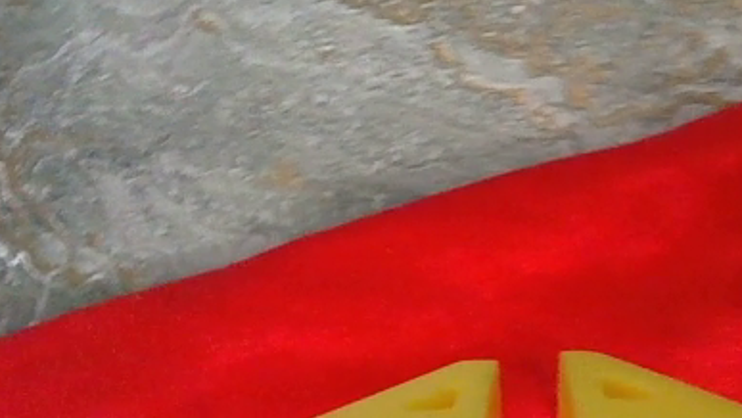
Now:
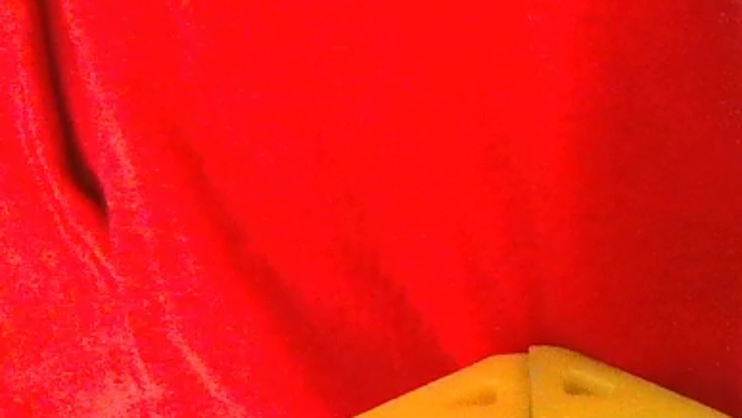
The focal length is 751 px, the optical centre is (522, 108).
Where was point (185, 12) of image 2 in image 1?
out of view
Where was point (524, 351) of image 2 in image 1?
moved
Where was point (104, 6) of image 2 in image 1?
out of view
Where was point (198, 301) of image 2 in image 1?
out of view
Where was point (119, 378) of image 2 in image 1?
out of view
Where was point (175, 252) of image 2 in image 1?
out of view
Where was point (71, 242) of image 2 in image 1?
out of view
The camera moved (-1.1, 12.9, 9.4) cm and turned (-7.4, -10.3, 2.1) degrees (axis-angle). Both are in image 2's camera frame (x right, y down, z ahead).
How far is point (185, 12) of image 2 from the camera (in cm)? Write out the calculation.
Match in image 1: out of view, so can't triangulate
Depth ≈ 10.7 cm
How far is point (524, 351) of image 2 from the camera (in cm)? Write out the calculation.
Match in image 1: it moved, so can't triangulate
Depth ≈ 8.8 cm
